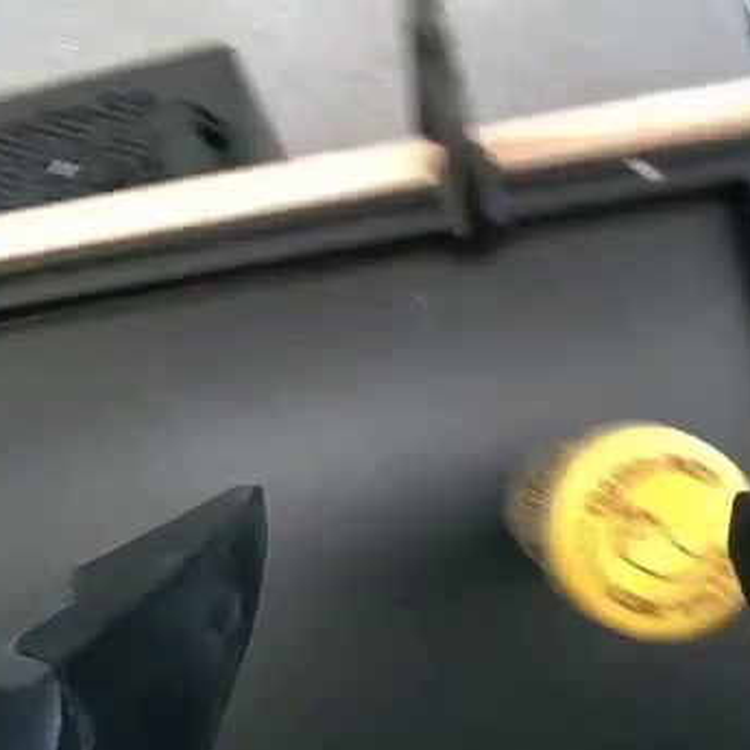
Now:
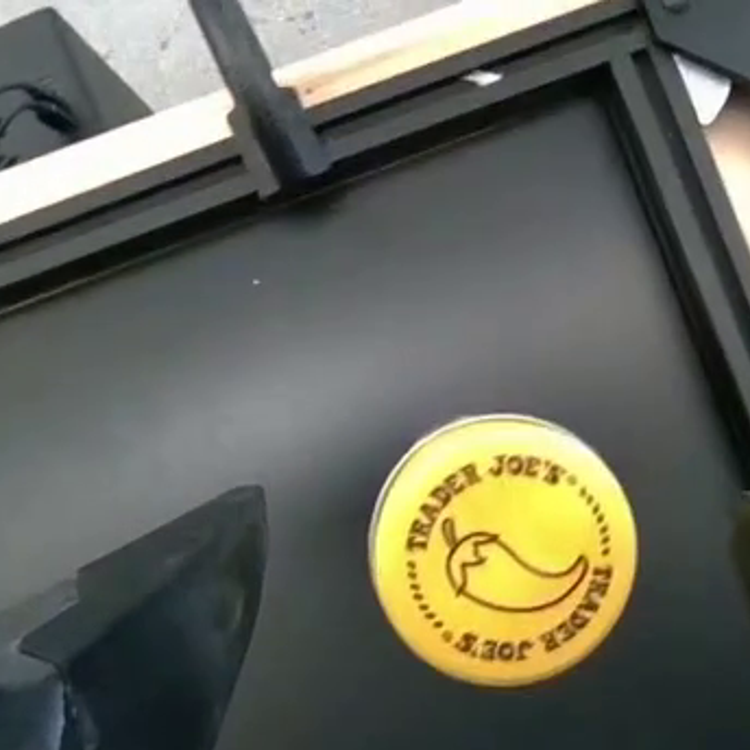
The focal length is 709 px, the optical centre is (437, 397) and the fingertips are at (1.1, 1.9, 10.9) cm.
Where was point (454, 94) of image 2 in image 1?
[621, 180]
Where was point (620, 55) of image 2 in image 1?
out of view
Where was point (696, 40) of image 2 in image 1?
out of view
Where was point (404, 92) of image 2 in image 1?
[580, 171]
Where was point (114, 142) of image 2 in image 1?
[318, 169]
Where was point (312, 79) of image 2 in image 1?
[507, 146]
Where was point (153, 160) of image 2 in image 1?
[358, 191]
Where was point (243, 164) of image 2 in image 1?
[438, 208]
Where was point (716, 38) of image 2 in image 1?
out of view
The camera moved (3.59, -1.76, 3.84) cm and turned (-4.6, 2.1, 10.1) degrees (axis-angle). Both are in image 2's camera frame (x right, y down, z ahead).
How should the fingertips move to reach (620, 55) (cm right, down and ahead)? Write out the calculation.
In image 1: out of view, so can't triangulate
Depth ≈ 22.8 cm
Right of the camera = (x − centre x) × depth / focal length = (620 − 437) × 22.8 / 709 = 5.9 cm
Down from the camera = (y − centre y) × depth / focal length = (55 − 397) × 22.8 / 709 = -11.0 cm
From the fingertips = (right, down, depth) − fingertips = (5.9, -11.0, 22.8) − (1.1, 1.9, 10.9) = (4.8, -12.9, 11.9) cm
Between the fingers? no
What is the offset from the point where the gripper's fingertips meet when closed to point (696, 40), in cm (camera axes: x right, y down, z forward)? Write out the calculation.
In image 1: out of view, so can't triangulate
Depth ≈ 22.4 cm
Right of the camera ≈ 8.3 cm
Down from the camera ≈ -11.4 cm
From the fingertips = (right, down, depth) − fingertips = (8.3, -11.4, 22.4) − (1.1, 1.9, 10.9) = (7.2, -13.3, 11.5) cm
Between the fingers? no
